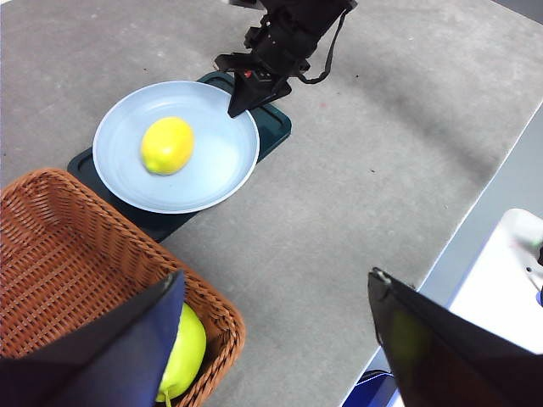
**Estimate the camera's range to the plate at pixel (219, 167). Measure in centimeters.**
49.9 centimeters.

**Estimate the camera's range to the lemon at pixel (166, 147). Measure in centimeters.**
45.4 centimeters.

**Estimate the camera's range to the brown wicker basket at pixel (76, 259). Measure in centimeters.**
41.4 centimeters.

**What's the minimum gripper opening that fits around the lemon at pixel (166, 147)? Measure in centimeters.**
6.0 centimeters.

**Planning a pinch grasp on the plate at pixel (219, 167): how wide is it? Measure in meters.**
0.203 meters.

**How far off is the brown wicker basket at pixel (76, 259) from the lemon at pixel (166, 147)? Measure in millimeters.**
156 millimeters.

